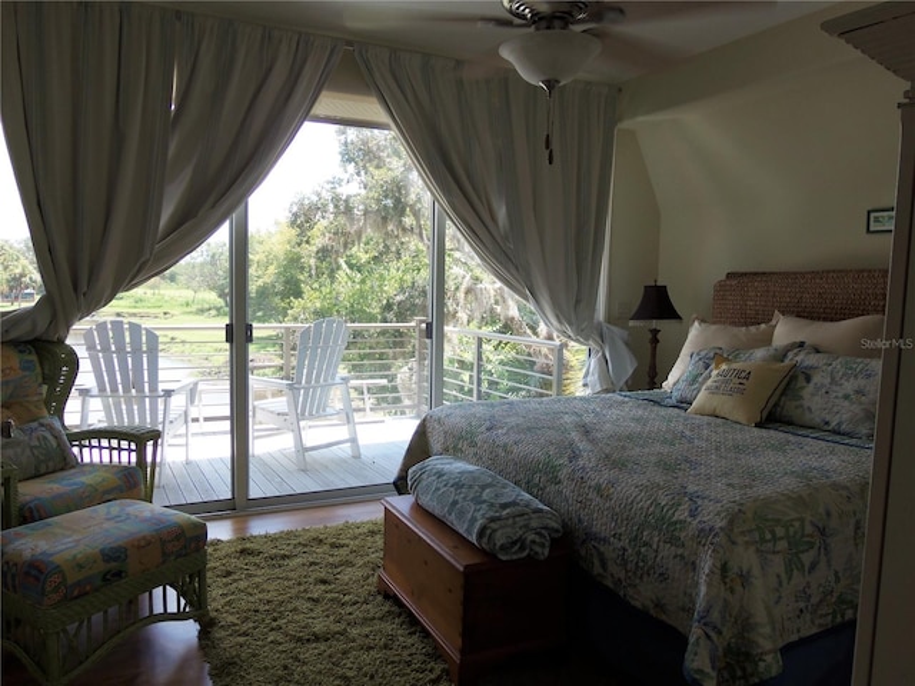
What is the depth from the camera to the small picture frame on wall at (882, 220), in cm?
321.7
